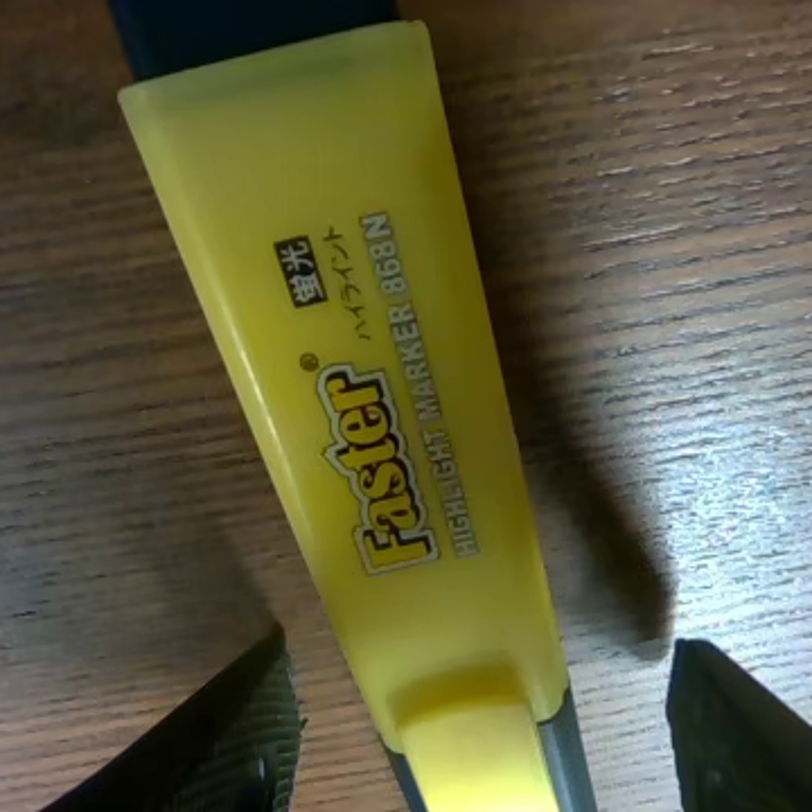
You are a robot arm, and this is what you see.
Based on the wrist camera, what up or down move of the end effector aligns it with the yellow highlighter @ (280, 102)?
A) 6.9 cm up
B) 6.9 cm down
A
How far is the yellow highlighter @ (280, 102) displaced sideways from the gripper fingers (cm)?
1.7 cm left.
